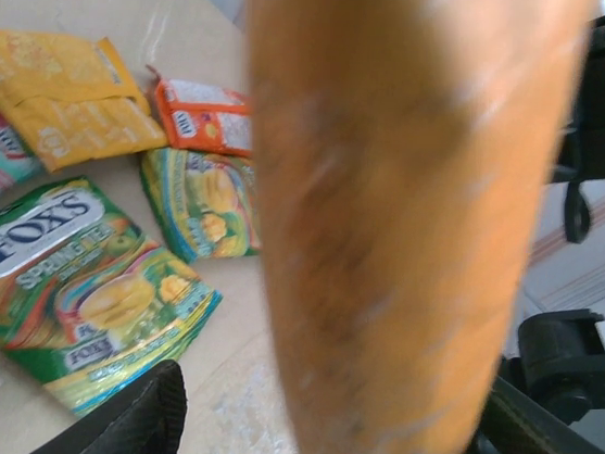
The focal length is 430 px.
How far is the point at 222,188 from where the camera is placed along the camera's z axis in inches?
15.94

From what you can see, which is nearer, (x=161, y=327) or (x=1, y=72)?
(x=161, y=327)

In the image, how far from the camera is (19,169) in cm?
30.9

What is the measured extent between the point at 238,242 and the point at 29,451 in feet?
0.675

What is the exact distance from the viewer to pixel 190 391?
303mm

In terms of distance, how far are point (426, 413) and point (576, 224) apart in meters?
0.199

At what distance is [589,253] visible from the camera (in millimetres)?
637

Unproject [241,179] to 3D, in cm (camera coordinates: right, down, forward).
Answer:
(-6.0, -4.7, 42.1)

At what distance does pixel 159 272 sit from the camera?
1.039 feet

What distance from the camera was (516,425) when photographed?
0.213ft

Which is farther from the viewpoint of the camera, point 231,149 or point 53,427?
point 231,149

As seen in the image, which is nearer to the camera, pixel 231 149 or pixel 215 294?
pixel 215 294

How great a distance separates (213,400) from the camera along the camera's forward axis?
30.8 cm

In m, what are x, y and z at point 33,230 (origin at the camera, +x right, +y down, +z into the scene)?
(-0.178, 0.003, 0.281)

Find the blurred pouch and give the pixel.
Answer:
(402, 225)

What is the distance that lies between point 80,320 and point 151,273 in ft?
0.198

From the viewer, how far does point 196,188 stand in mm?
393

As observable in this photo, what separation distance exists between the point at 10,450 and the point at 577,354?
0.413 m
